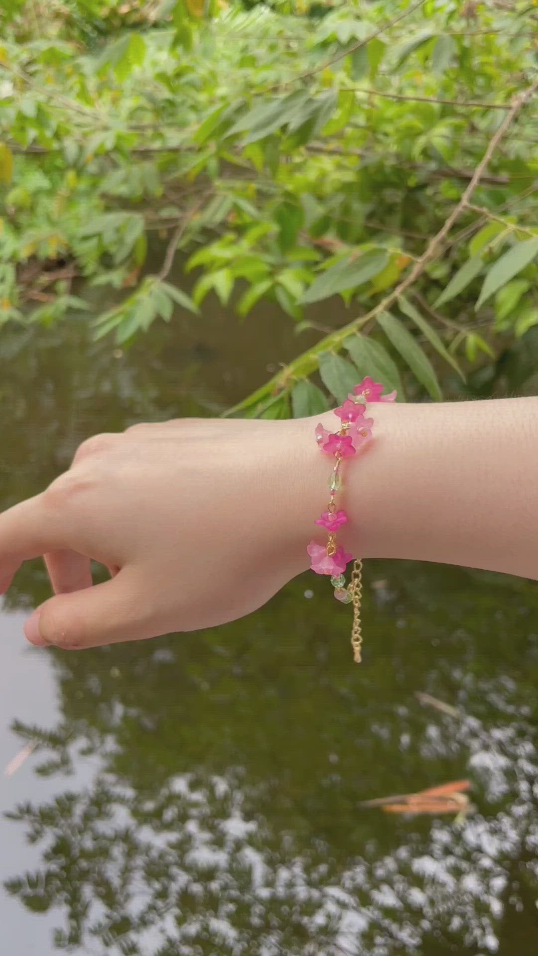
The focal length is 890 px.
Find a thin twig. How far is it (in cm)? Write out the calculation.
Pixel: (428, 99)
Opposite edges: (340, 88), (510, 107)
Apparent span = √((510 - 340)² + (107 - 88)²) = 171 px
Real span ≈ 20.2 cm
Depth = focal length × real span / apparent span = 890 × 20.2 / 171 = 105.1 cm
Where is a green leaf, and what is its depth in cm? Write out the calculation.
Pixel: (346, 275)
Opposite edges: (303, 298), (388, 253)
Apparent span = √((388 - 303)² + (298 - 253)²) = 96 px
Real span ≈ 9.4 cm
Depth = focal length × real span / apparent span = 890 × 9.4 / 96 = 87.1 cm
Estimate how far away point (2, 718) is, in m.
1.08
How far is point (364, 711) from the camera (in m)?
1.08
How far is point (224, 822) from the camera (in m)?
0.96
